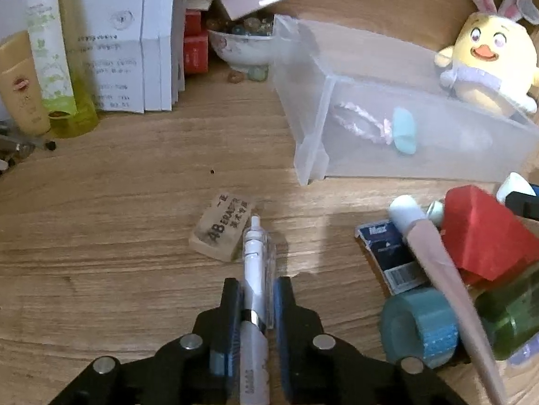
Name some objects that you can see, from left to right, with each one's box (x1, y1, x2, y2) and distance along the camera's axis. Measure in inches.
- red paper object: [184, 30, 209, 74], 9.7 in
- red paper object: [184, 9, 202, 36], 9.0 in
- beige eraser: [189, 192, 254, 262], 5.7 in
- white bowl: [208, 30, 273, 72], 10.5 in
- teal tape roll: [380, 287, 458, 369], 3.7 in

